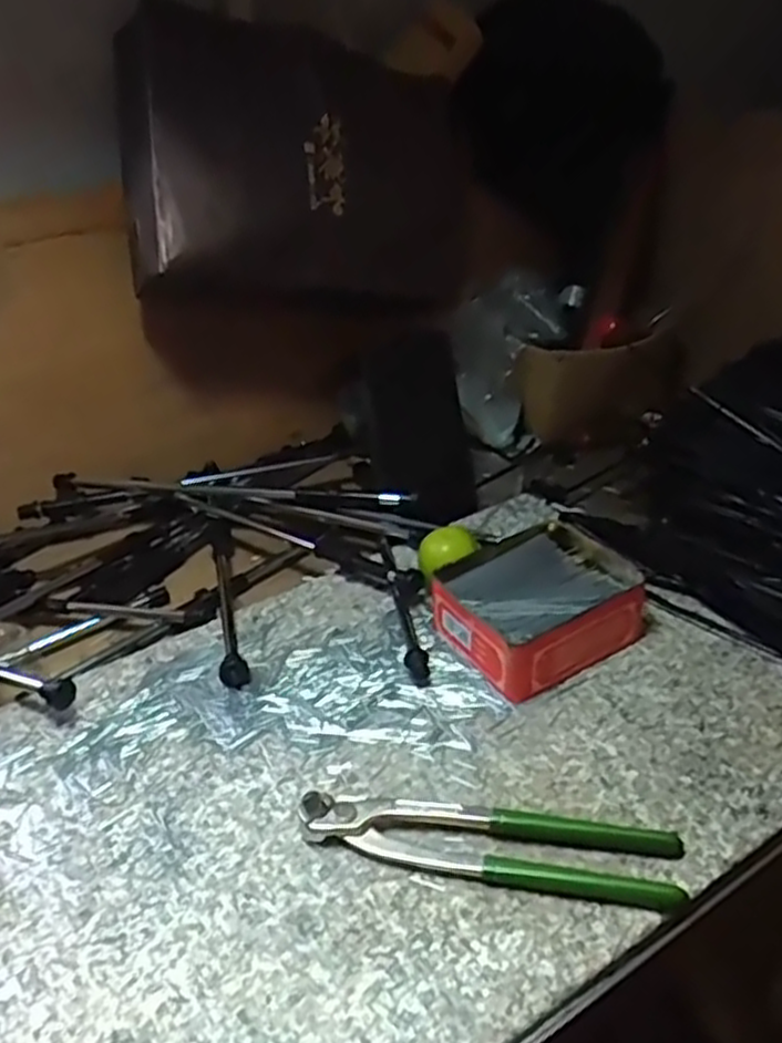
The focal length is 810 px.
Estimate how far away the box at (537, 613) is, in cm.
57.1
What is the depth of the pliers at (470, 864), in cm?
42.7
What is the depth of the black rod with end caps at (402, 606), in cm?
57.3
